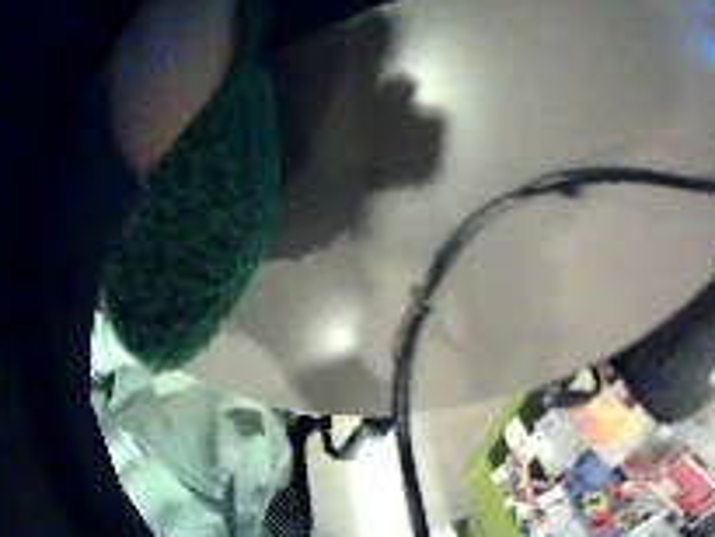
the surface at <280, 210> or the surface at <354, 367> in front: surface at <280, 210>
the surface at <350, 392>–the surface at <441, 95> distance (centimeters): 22.3
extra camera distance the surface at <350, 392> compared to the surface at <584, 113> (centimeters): 11.7
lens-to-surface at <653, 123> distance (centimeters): 8.9
